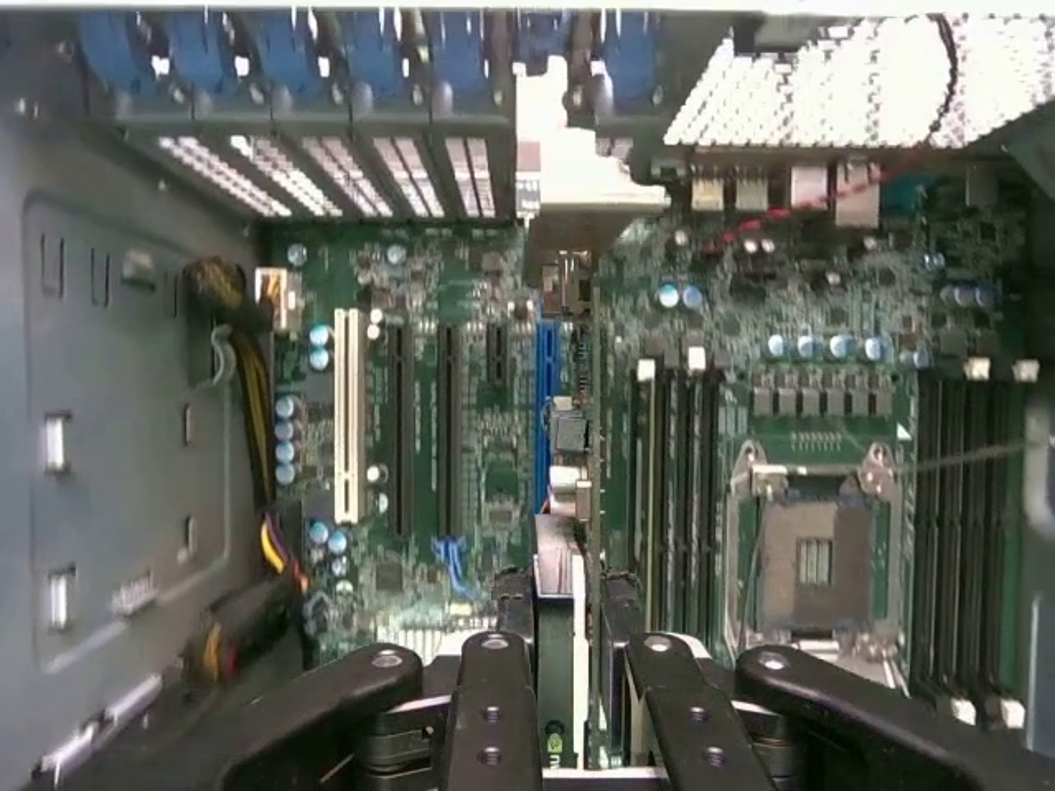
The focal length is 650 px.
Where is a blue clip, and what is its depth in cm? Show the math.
Pixel: (116, 50)
Endpoints: (88, 61), (145, 45)
Size in pixels = sqrt((145 - 88)^2 + (61 - 45)^2) = 59 px
Real size: about 1.4 cm
Depth = focal length * real size / size in pixels = 650 * 1.4 / 59 = 15.4 cm
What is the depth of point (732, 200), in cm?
26.0
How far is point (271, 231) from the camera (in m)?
0.270
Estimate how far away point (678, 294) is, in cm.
26.6
